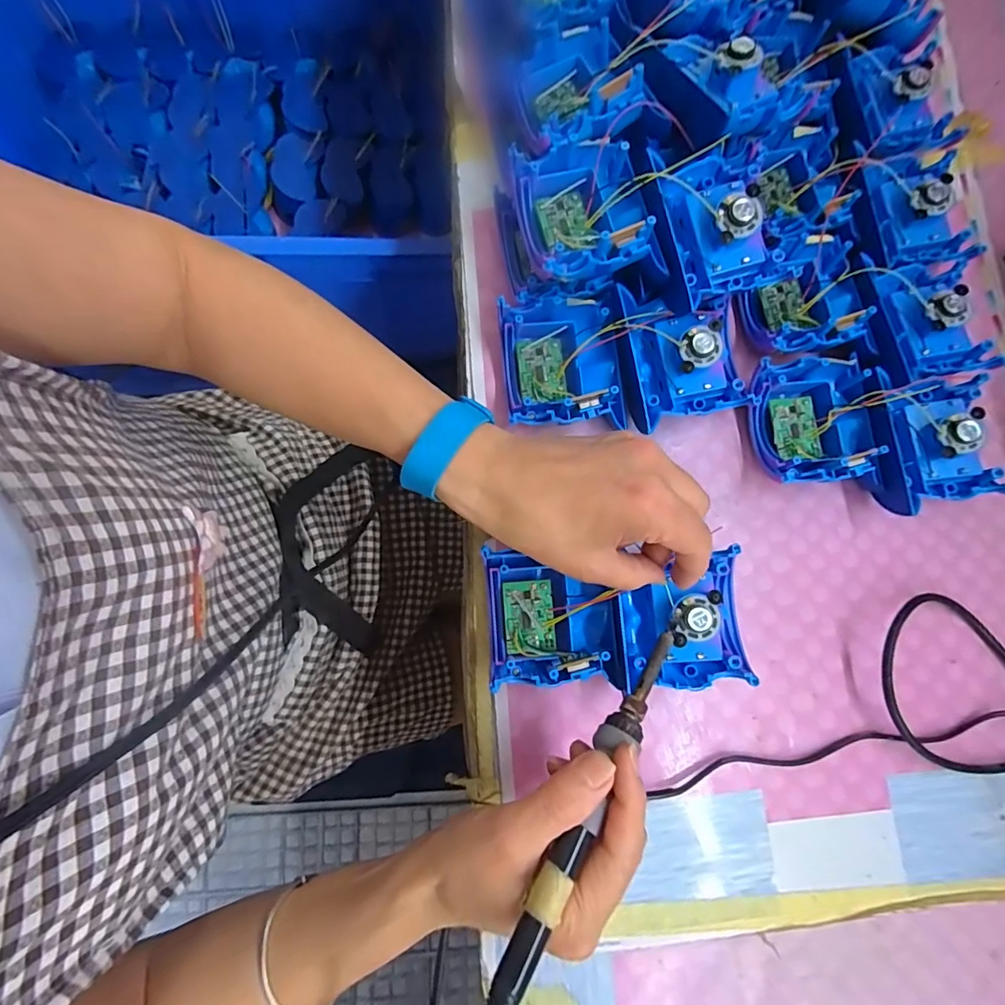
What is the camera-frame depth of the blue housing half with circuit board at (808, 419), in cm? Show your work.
Edge pixels: (753, 447), (886, 448)
Actual size parallel to the image plane ≈ 9.0 cm
Size in the image = √((886 - 753)² + (448 - 447)²) = 133 px
Focal length ≈ 500 px
Depth = focal length · actual size / size in the image = 500 · 9.0 / 133 = 33.8 cm
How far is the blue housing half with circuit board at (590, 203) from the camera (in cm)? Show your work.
Edge pixels: (515, 220), (654, 220)
Actual size parallel to the image plane ≈ 8.5 cm
Size in the image = 654 - 515 = 139 px
Depth = focal length · actual size / size in the image = 500 · 8.5 / 139 = 30.6 cm
